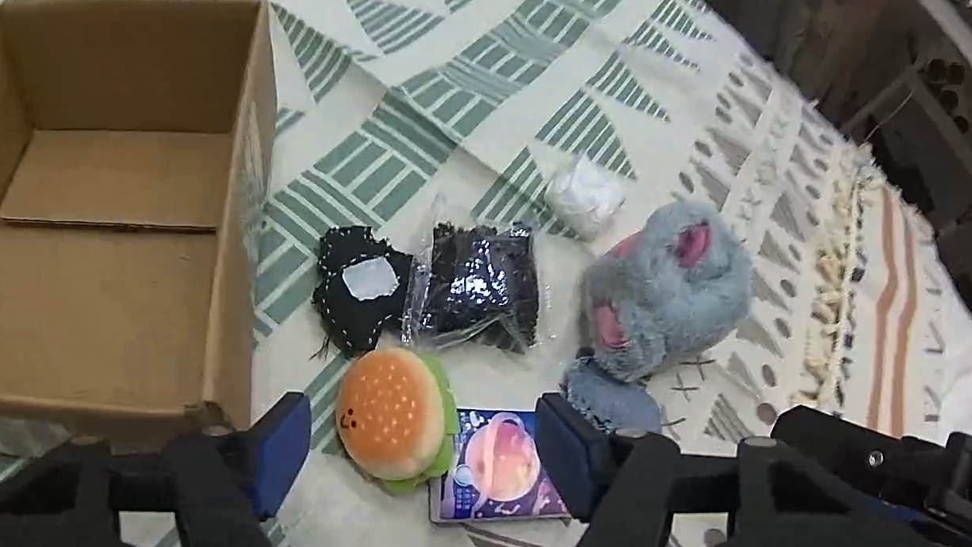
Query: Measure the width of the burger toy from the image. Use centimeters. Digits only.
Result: 5.0
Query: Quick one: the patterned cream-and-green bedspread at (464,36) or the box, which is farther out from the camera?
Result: patterned cream-and-green bedspread
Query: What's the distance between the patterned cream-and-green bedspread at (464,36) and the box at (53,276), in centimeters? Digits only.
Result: 32.1
